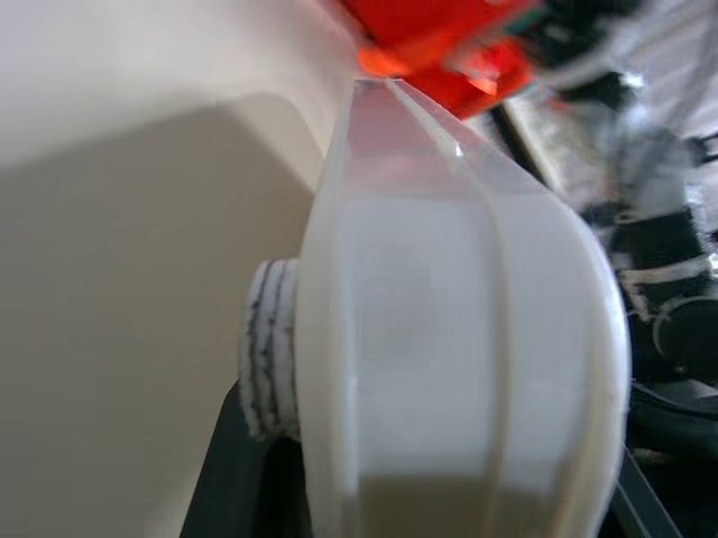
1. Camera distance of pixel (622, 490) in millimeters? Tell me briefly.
The photo places pixel (622, 490) at a depth of 65 millimetres.
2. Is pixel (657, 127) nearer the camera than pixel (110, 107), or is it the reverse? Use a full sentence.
Pixel (657, 127) and pixel (110, 107) differ in depth, and the closer of them is pixel (110, 107).
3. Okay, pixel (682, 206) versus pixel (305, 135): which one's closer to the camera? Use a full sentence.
Looking at pixel (682, 206) and pixel (305, 135), the camera sits closer to pixel (305, 135).
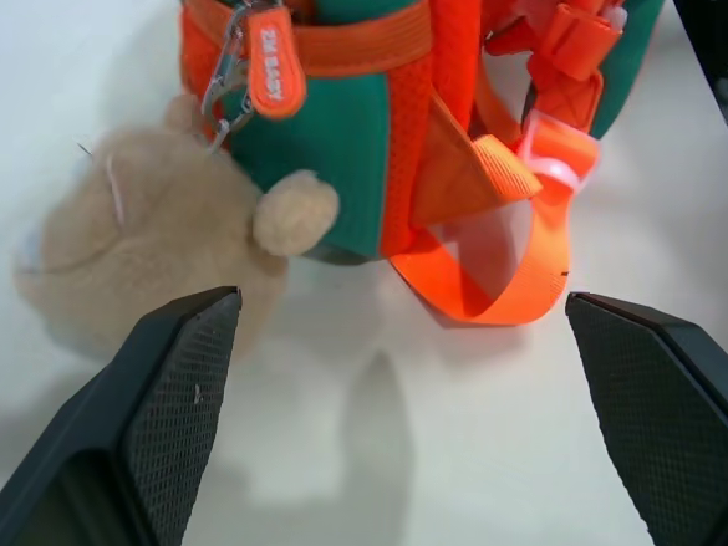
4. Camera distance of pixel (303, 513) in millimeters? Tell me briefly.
The photo places pixel (303, 513) at a depth of 158 millimetres.
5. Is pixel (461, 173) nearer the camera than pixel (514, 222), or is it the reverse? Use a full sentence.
Pixel (461, 173) and pixel (514, 222) differ in depth, and the closer of them is pixel (461, 173).
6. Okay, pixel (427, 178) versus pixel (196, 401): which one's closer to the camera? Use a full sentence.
Looking at pixel (427, 178) and pixel (196, 401), the camera sits closer to pixel (196, 401).
